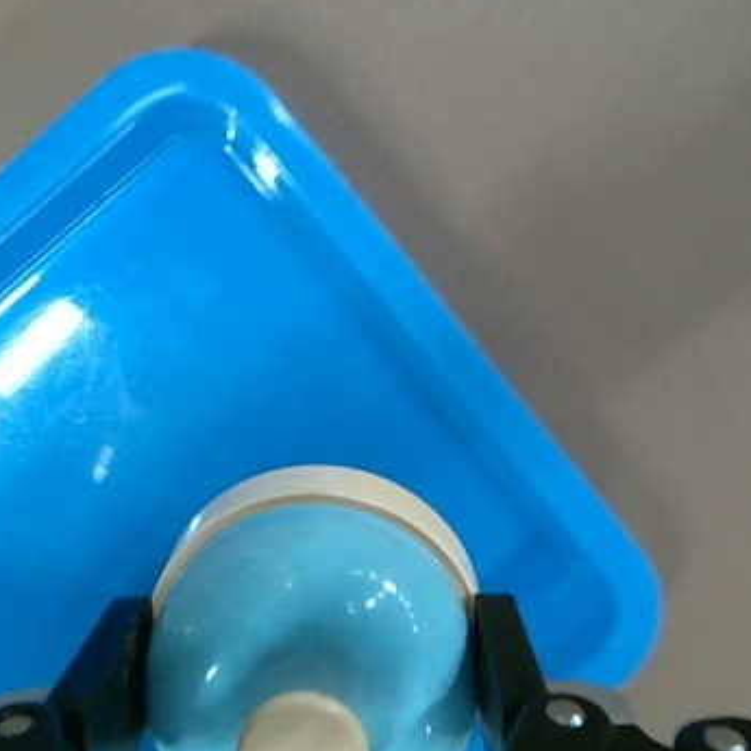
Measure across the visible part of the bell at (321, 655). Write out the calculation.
True size ≈ 5.4 cm
Edge pixels: (149, 655), (469, 655)
Size in pixels = 469 - 149 = 320 px
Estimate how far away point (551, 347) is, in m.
0.301
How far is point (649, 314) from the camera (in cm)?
29.8
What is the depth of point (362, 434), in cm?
30.2
